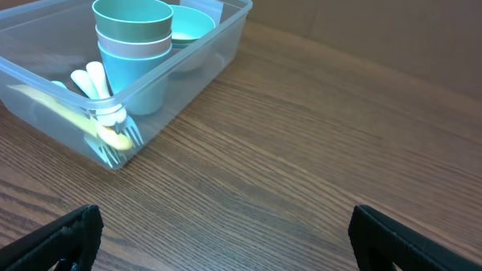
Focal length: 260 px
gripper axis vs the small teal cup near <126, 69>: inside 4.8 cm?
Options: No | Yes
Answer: No
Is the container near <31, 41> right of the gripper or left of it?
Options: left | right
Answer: left
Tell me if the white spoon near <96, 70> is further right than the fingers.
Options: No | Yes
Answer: No
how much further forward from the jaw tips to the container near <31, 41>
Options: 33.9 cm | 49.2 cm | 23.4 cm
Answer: 23.4 cm
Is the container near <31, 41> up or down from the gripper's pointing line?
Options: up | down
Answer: up
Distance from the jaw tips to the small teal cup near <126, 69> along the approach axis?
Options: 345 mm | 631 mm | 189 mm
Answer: 189 mm
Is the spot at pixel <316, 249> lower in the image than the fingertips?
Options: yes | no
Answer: yes
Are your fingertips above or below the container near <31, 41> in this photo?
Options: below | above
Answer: below
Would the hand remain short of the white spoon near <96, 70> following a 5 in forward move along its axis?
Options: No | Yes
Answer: Yes
